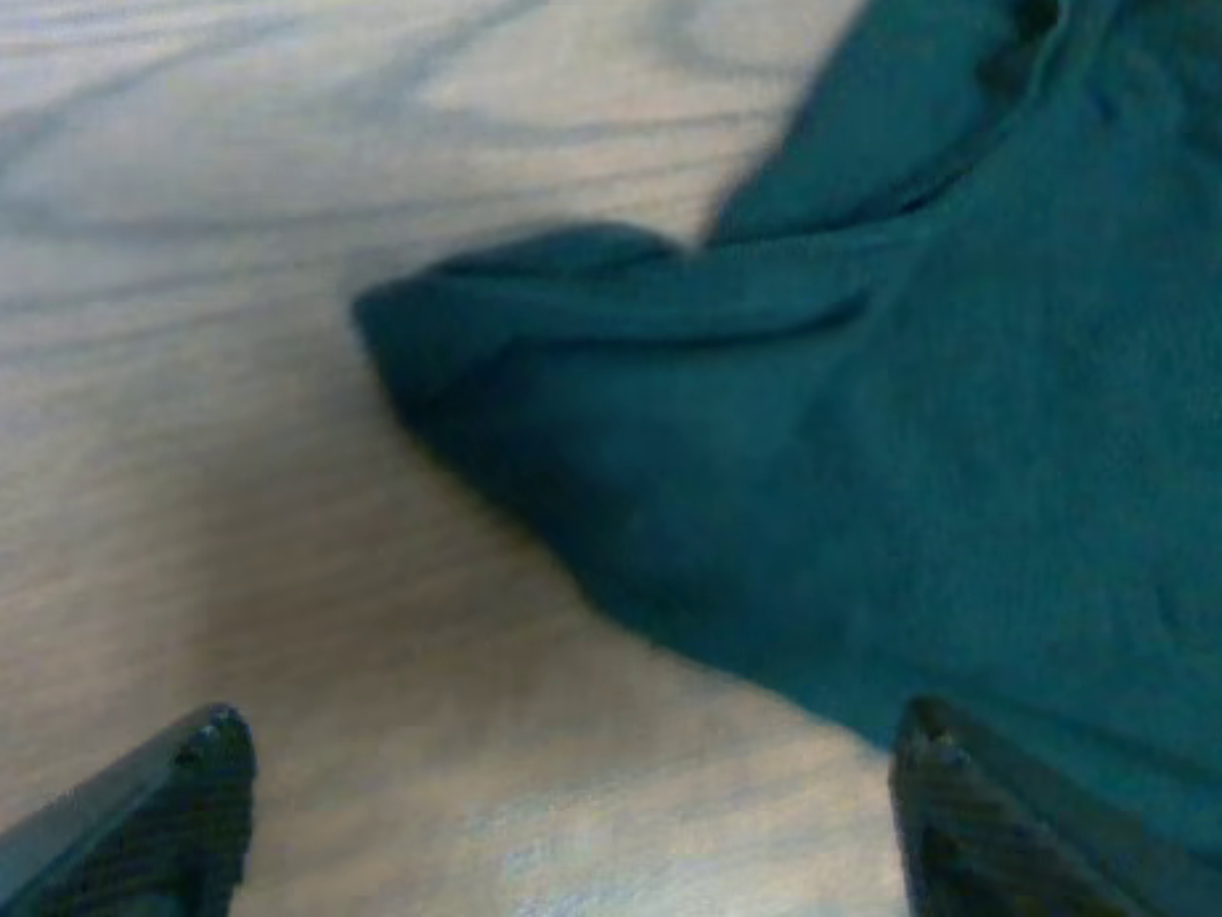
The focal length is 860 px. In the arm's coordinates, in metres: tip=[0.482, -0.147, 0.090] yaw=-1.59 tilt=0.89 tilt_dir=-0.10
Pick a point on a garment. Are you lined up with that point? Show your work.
Garment: pixel (939, 441)
Spot straight below the gripper: (507, 787)
Gap right in the image ~ 0.106 m
Gap up in the image ~ 0.082 m
Image right, in the arm's axes = (cos(yaw), sin(yaw)) = (cos(-1.59), sin(-1.59)) = (-0.019, -1.000)
Image up, in the arm's axes = (-sin(yaw), cos(yaw)) = (1.000, -0.019)
Move = gap right * image right + gap up * image up = 0.106 * (-0.019, -1.000) + 0.082 * (1.000, -0.019) = (0.080, -0.108) m
New position = tip + move = (0.482, -0.147) + (0.080, -0.108) = (0.562, -0.255) m
Length of the move = sqrt(0.080**2 + (-0.108)**2) = 0.134 m
Lined up (within 0.02 m)? 0.134 >= 0.02, so no
